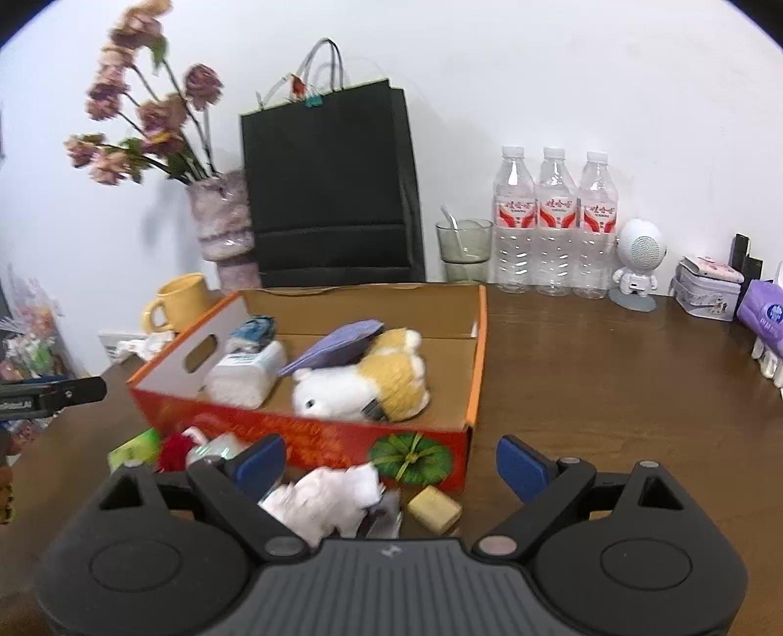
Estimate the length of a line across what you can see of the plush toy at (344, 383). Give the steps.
True size ≈ 12.1 cm
Opposite edges: (293, 391), (424, 371)
Apparent size = sqrt((424 - 293)^2 + (391 - 371)^2) = 133 px
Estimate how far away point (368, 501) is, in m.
0.245
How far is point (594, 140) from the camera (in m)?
0.425
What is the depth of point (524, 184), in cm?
46.3
